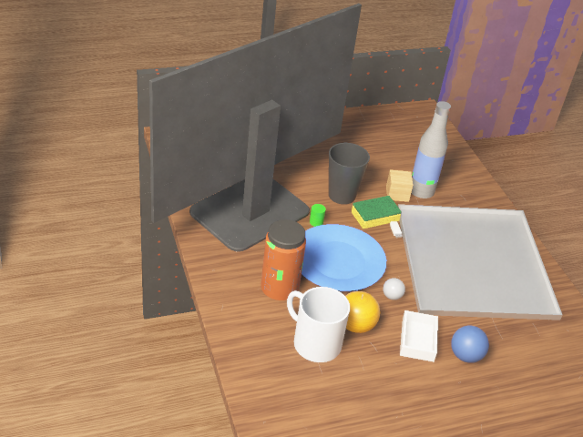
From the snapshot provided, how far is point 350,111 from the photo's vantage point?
213.6cm

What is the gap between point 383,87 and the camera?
214.0 cm

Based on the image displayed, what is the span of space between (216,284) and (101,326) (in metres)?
0.884

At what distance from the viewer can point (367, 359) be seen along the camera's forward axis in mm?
1533

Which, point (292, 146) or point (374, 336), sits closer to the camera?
point (374, 336)

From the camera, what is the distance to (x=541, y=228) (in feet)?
9.614

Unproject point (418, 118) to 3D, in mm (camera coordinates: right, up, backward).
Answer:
(323, 253, -2141)

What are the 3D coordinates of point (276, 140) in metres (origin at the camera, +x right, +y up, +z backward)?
(-0.030, 0.155, -1.675)

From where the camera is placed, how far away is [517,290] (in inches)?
66.98

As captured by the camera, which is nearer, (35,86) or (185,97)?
(185,97)

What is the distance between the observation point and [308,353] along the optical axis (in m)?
1.508

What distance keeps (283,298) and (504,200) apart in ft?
2.037

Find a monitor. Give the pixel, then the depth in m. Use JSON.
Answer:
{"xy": [248, 126], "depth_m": 1.630}

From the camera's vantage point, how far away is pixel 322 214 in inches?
69.74

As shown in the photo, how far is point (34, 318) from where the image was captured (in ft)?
7.886

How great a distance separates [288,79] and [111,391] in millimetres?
1059

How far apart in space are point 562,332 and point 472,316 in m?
0.176

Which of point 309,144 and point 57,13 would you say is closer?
point 309,144

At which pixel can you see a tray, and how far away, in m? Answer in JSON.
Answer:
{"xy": [475, 263], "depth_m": 1.750}
